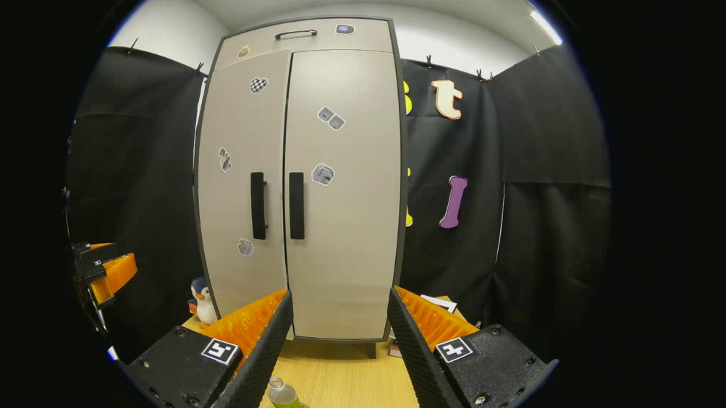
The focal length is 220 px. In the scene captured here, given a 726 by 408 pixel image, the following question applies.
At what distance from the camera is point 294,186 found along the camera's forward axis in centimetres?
42.3

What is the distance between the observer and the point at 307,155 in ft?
1.387

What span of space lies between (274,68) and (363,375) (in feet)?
3.183

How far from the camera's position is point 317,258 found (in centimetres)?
45.3

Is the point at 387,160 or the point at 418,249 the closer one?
the point at 387,160

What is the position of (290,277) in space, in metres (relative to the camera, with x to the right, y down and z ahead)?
(-0.161, 0.189, 0.453)

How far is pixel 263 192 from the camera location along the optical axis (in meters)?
0.428

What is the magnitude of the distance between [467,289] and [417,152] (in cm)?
92.5

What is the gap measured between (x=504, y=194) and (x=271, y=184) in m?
1.200

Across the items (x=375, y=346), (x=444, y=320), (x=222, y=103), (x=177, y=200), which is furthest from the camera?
(x=177, y=200)

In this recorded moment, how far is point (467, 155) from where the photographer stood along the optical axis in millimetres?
1041

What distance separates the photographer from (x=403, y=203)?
0.473 meters

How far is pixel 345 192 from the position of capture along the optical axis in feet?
1.460

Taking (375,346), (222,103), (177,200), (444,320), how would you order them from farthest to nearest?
(177,200)
(375,346)
(222,103)
(444,320)

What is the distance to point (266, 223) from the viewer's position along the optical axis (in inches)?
17.46

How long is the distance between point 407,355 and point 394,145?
435mm

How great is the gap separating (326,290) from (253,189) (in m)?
0.306

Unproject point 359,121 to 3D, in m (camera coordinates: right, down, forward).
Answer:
(-0.003, -0.197, 0.432)

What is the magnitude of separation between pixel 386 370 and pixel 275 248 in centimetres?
52.1

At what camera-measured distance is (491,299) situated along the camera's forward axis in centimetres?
104.3

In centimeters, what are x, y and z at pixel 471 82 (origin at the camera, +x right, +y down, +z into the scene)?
(73.7, -89.3, 102.3)

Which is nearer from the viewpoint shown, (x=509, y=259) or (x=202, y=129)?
(x=202, y=129)

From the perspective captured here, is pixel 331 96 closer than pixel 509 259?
Yes
